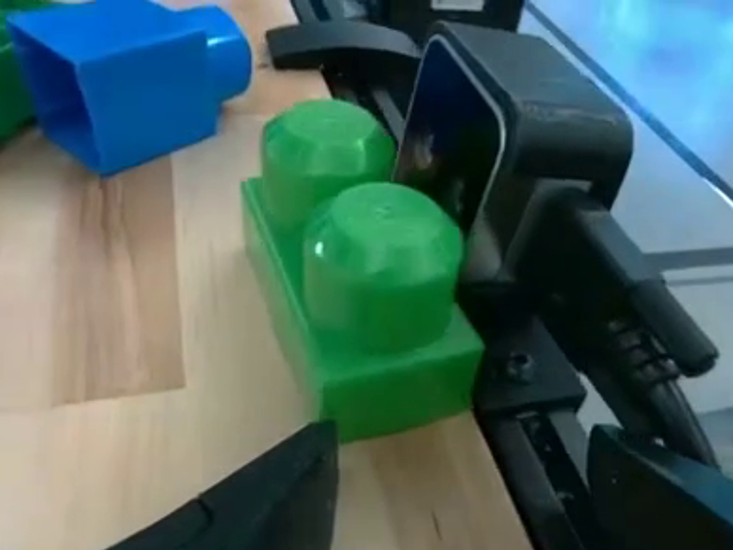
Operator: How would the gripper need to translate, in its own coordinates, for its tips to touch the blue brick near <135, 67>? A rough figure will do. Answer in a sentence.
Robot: The gripper-frame move from the fingertips to the blue brick near <135, 67> is 8cm left, 7cm up and 7cm forward.
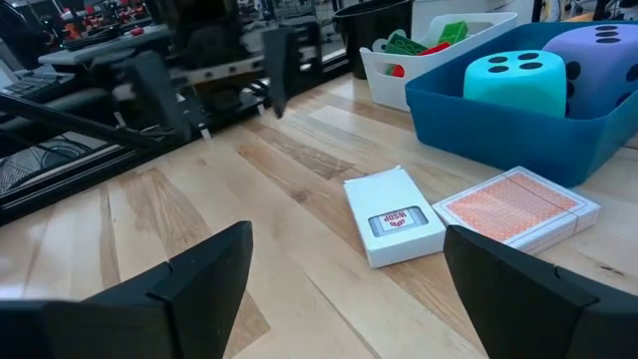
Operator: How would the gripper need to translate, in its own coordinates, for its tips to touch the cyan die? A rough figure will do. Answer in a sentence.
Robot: The gripper-frame move from the fingertips to the cyan die is 16cm right, 4cm up and 19cm forward.
